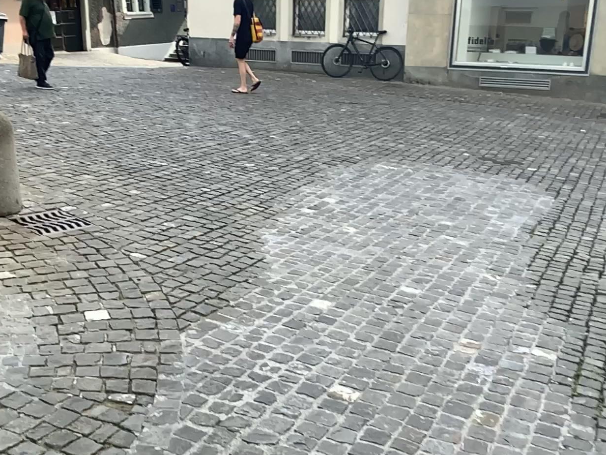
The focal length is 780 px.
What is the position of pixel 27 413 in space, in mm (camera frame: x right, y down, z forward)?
(-983, 664, 2715)

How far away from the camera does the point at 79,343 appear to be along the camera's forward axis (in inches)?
131

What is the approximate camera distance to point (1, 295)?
378 cm

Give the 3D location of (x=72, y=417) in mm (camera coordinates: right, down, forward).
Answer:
(-824, 676, 2720)

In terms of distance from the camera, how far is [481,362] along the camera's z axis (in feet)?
11.9

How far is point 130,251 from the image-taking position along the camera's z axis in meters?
4.63

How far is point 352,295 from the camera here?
4.26 meters

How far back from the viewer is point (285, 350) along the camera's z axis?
347 cm

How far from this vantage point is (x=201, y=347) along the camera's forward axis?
3.41 meters

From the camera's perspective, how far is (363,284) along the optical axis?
4452 millimetres

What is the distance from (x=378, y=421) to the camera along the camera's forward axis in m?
2.94

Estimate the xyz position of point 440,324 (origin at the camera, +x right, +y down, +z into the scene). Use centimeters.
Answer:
(70, 50, 401)
